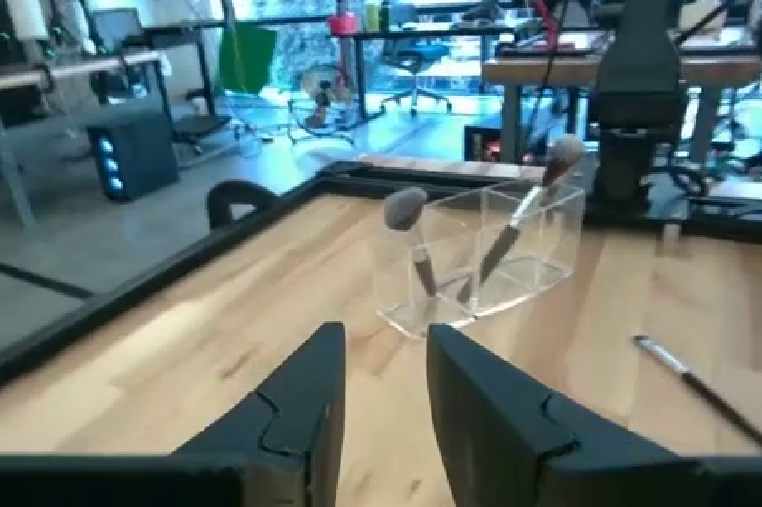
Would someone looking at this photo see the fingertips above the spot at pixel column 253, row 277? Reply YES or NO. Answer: NO
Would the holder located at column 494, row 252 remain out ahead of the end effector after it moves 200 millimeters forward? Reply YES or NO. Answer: YES
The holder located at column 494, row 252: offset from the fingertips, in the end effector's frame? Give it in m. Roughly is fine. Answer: 0.12 right / 0.09 down / 0.32 forward
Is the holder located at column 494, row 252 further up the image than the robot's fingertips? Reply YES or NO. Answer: YES
